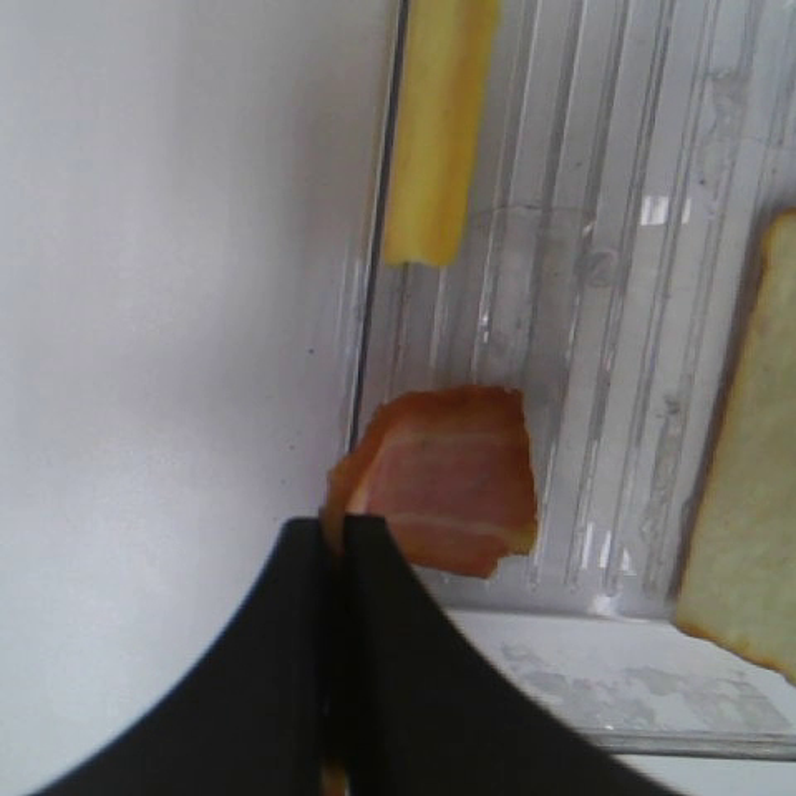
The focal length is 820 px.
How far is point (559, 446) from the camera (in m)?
0.21
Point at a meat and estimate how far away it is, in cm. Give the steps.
Location: (440, 463)
Edges: (429, 392), (429, 566)
Size in pixels = 566 - 392 = 174 px
True size ~ 4.6 cm
Depth = focal length * true size / size in pixels = 820 * 4.6 / 174 = 21.7 cm
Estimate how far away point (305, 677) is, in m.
0.08
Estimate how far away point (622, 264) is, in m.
0.21
